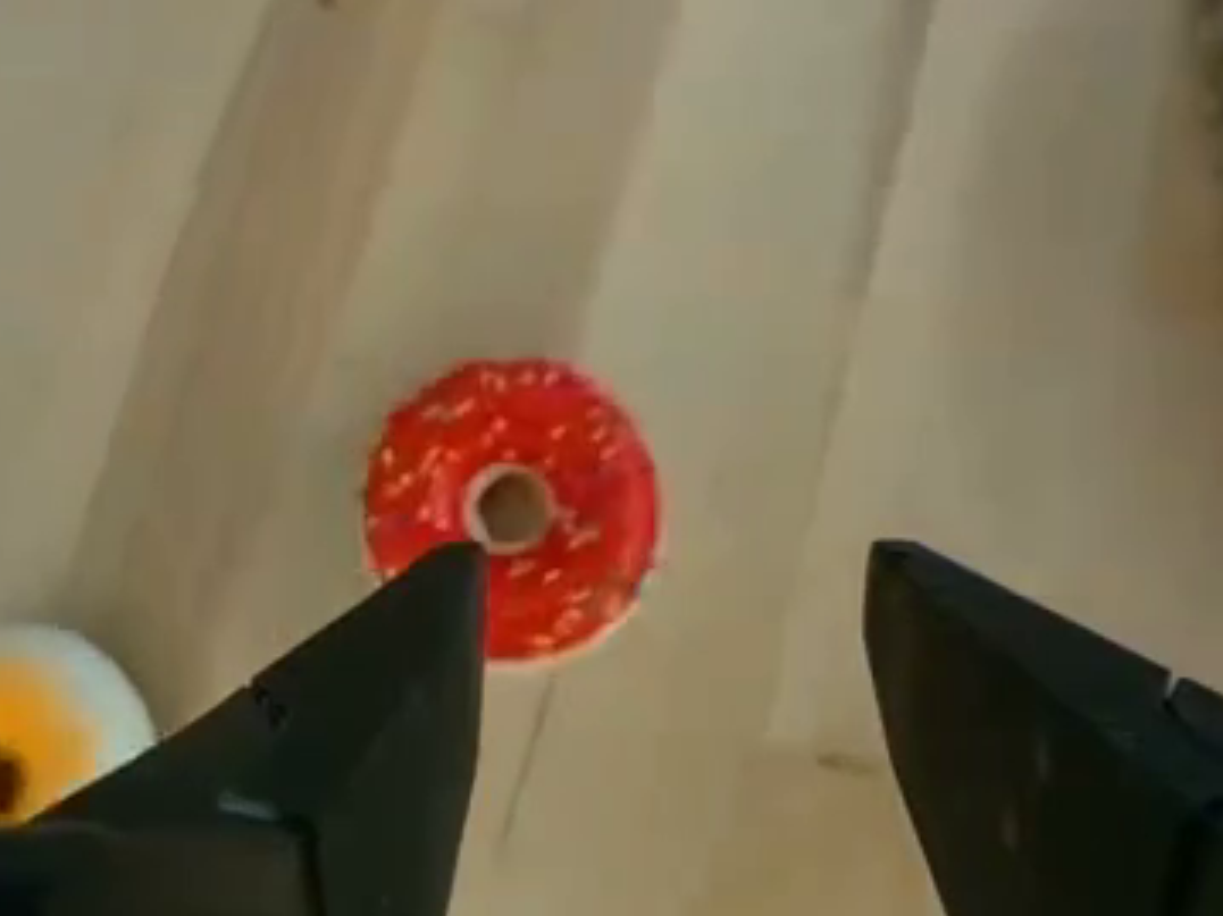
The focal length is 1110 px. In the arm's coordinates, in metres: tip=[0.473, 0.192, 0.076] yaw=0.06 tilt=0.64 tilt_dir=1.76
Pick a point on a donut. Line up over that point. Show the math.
Donut: at (509, 515)
Where the gripper would land: (700, 651)
Offset right in the image ≈ -0.030 m
Offset up in the image ≈ 0.020 m
Image right, in the arm's axes = (cos(yaw), sin(yaw)) = (cos(0.06), sin(0.06)) = (0.998, 0.060)
Image up, in the arm's axes = (-sin(yaw), cos(yaw)) = (-0.060, 0.998)
Move = offset right * image right + offset up * image up = -0.030 * (0.998, 0.060) + 0.020 * (-0.060, 0.998) = (-0.031, 0.018) m
Goal = tip + move = (0.473, 0.192) + (-0.031, 0.018) = (0.442, 0.210) m
Distance to move = sqrt((-0.031)^2 + 0.018^2) = 0.036 m
Lined up to begin with (within 0.02 m)? 0.036 >= 0.02, so no
